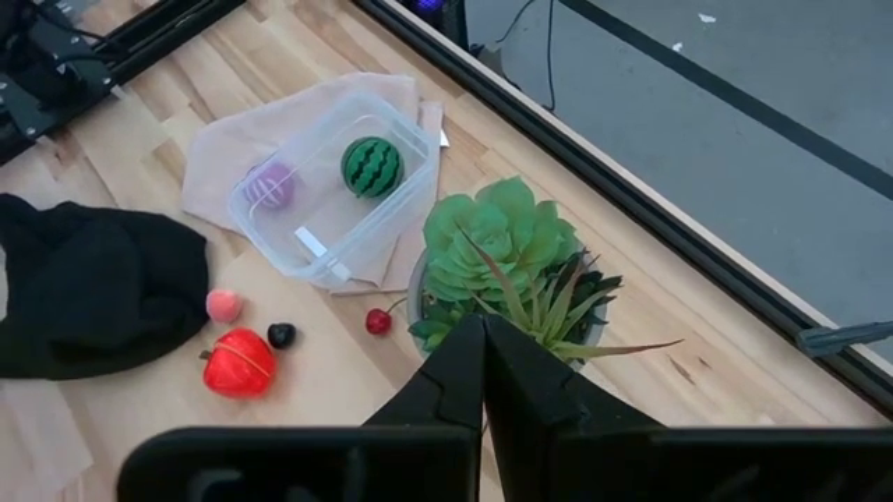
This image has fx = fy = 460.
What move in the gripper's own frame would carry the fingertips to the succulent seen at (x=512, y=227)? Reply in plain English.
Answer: Shift 3.1 cm to the right, 2.8 cm down and 17.7 cm forward.
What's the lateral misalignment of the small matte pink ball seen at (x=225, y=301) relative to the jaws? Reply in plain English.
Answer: Maybe 21.8 cm to the left.
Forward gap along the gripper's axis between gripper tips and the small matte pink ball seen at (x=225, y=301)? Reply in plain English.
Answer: 28.9 cm.
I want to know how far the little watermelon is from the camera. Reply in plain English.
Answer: Maybe 42.9 cm.
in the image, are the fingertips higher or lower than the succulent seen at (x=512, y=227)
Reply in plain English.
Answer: In the image, the fingertips appear lower than the succulent seen at (x=512, y=227).
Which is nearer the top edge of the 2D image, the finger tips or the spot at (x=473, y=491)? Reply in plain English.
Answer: The finger tips are nearer the top of the 2D image than the spot at (x=473, y=491).
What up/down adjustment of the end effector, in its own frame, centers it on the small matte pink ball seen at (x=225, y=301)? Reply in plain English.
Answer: Move the gripper 13.5 cm down.
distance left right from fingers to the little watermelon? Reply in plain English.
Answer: My estimate is 8.1 cm to the left.
